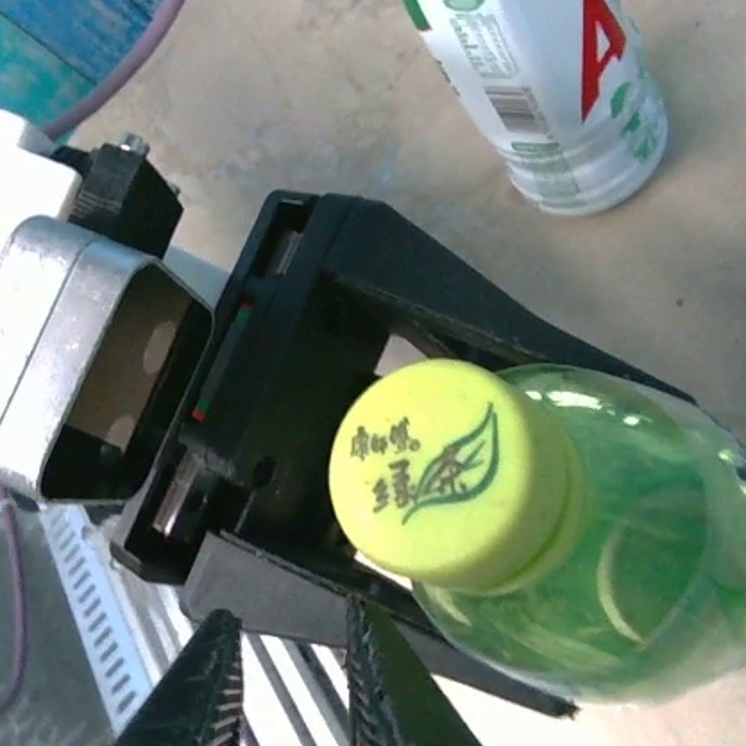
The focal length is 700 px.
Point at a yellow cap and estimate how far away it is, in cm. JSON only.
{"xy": [455, 474], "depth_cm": 8.6}
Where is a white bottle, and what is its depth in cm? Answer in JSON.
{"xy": [539, 58], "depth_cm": 23.0}
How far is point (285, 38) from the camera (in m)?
0.483
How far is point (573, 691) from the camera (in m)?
0.119
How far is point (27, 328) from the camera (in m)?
0.105
